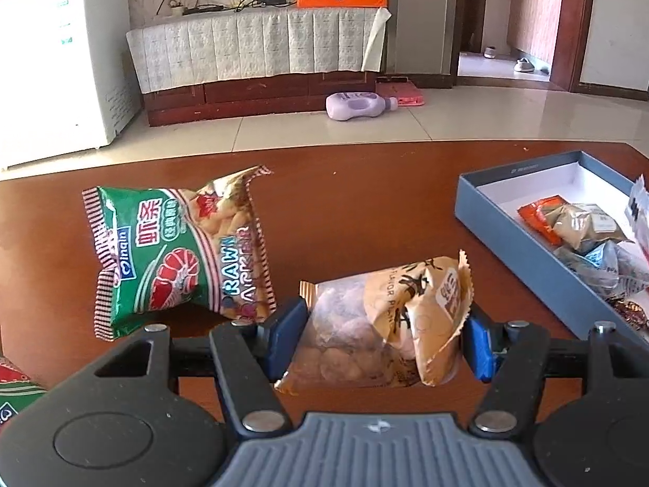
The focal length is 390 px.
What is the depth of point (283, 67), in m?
1.65
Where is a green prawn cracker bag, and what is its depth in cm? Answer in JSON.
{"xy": [172, 251], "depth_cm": 19.7}
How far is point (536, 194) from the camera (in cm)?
37.0
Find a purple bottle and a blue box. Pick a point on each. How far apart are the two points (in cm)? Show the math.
Purple bottle: pixel (358, 107), depth ≈ 167.6 cm
Blue box: pixel (514, 238), depth ≈ 27.0 cm
Gap across the image ≈ 50.9 cm
Depth gap = 167.6 - 27.0 = 140.6 cm
Total distance = √(gap across the image² + depth gap²) = √(50.9² + 140.6²) = 149.5 cm
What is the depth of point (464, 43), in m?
3.35
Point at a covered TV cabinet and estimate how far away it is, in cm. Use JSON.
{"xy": [256, 46], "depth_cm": 156.7}
